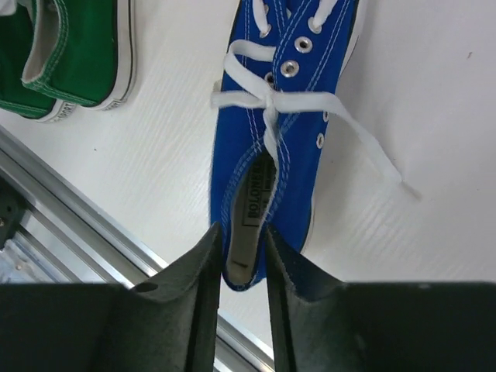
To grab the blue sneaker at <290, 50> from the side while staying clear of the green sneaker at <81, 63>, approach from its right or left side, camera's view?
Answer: Right
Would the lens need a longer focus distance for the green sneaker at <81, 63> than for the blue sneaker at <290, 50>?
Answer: Yes
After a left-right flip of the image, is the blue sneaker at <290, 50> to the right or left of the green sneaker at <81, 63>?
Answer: Left
